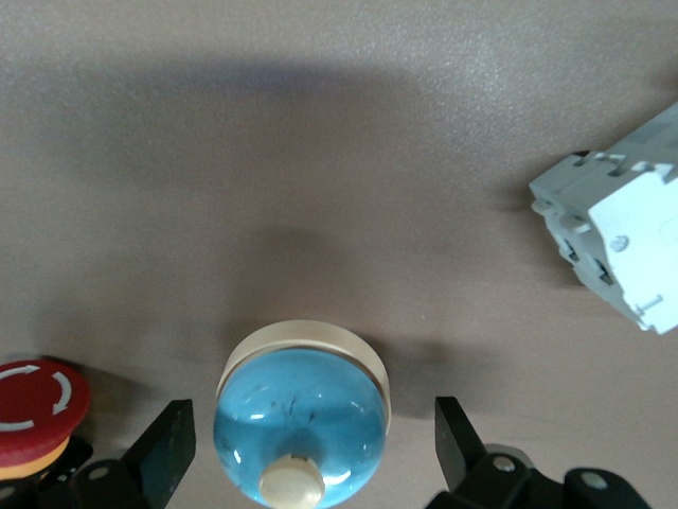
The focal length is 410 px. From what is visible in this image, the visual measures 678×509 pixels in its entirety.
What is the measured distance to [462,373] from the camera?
0.153 m

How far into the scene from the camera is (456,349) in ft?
0.491

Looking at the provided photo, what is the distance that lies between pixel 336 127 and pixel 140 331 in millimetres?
100

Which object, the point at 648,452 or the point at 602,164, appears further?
the point at 648,452

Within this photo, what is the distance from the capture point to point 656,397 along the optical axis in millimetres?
156

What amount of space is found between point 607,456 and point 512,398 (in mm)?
52

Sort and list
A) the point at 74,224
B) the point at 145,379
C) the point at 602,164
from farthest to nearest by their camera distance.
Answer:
the point at 145,379 → the point at 74,224 → the point at 602,164

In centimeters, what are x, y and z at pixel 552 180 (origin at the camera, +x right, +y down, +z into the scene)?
(6.2, -2.2, 12.0)

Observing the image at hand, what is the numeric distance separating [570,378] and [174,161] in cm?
16.0

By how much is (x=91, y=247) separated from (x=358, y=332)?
0.314ft

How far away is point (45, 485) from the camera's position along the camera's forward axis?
0.472 feet

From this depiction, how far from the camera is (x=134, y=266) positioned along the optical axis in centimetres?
13.9

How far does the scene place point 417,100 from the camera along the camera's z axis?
120 millimetres

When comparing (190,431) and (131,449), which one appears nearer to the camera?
(131,449)

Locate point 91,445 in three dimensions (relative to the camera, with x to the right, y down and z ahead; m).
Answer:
(-0.103, 0.078, 0.167)

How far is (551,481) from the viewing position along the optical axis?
0.104 m

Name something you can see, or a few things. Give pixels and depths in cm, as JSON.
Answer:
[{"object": "bell", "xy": [299, 424], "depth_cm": 12.0}, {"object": "white switch block", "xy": [620, 250], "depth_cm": 10.0}]

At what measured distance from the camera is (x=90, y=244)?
0.136m
